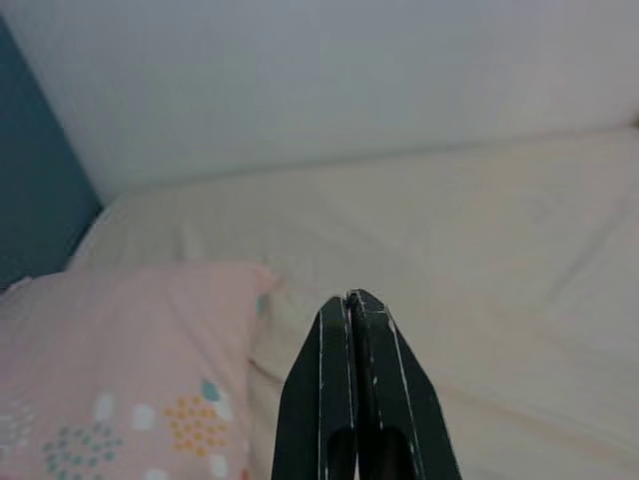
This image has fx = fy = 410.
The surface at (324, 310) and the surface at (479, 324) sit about 50 centimetres from each other.
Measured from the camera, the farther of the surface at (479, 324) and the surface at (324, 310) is the surface at (479, 324).
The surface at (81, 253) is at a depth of 74 centimetres.
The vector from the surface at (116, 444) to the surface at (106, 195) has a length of 67 centimetres.
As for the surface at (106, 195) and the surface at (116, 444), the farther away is the surface at (106, 195).
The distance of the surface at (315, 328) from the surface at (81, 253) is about 79 centimetres.
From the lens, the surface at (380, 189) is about 81 centimetres away.
